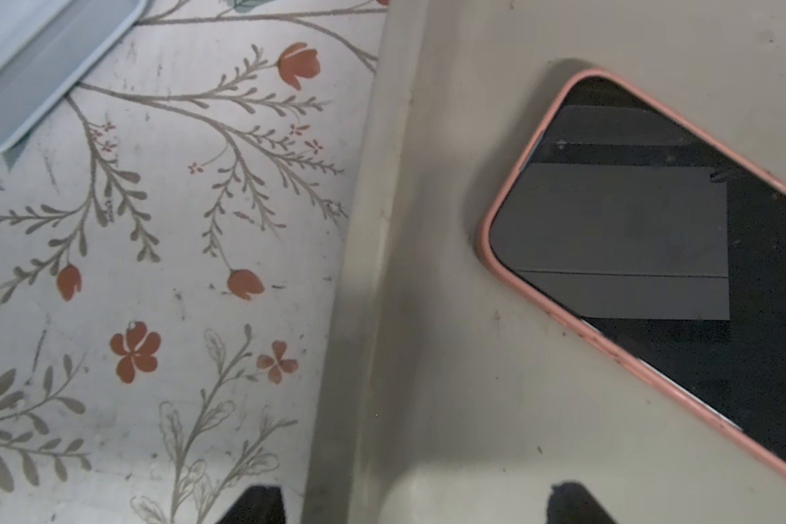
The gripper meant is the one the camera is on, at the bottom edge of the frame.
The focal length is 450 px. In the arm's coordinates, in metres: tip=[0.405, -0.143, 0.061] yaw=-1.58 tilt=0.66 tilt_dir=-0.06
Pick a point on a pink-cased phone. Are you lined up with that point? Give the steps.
Pink-cased phone: pixel (634, 365)
Spot straight below the gripper: (403, 457)
Gap right in the image ~ 0.068 m
Gap up in the image ~ 0.026 m
Image right, in the arm's axes = (cos(yaw), sin(yaw)) = (cos(-1.58), sin(-1.58)) = (-0.009, -1.000)
Image up, in the arm's axes = (-sin(yaw), cos(yaw)) = (1.000, -0.009)
Move = gap right * image right + gap up * image up = 0.068 * (-0.009, -1.000) + 0.026 * (1.000, -0.009) = (0.025, -0.068) m
Goal = tip + move = (0.405, -0.143) + (0.025, -0.068) = (0.430, -0.211) m
Length of the move = sqrt(0.025**2 + (-0.068)**2) = 0.072 m
Lined up (within 0.02 m)? 0.072 >= 0.02, so no
